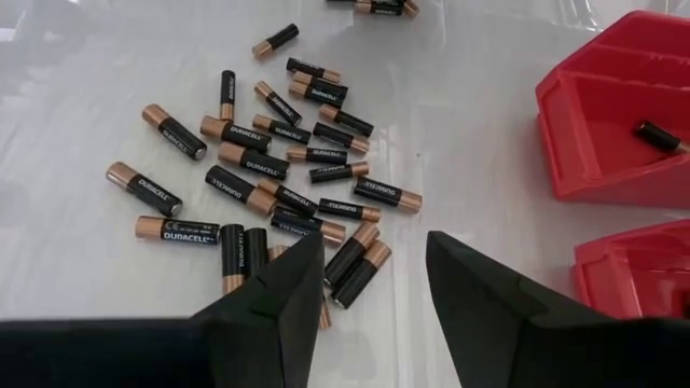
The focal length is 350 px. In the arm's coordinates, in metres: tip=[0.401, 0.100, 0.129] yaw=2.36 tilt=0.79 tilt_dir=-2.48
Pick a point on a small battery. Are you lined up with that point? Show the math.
Small battery: pixel (178, 135)
Going straight down, the gripper lands at: (336, 299)
Error right in the image: about -0.110 m
Error up in the image: about 0.104 m
Image right, in the arm's axes = (cos(yaw), sin(yaw)) = (cos(2.36), sin(2.36)) = (-0.710, 0.704)
Image up, in the arm's axes = (-sin(yaw), cos(yaw)) = (-0.704, -0.710)
Move = error right * image right + error up * image up = -0.110 * (-0.710, 0.704) + 0.104 * (-0.704, -0.710) = (0.005, -0.151) m
Goal = tip + move = (0.401, 0.100) + (0.005, -0.151) = (0.406, -0.051) m
Length of the move = sqrt(0.005^2 + (-0.151)^2) = 0.151 m
Lined up (within 0.02 m)? 0.151 >= 0.02, so no
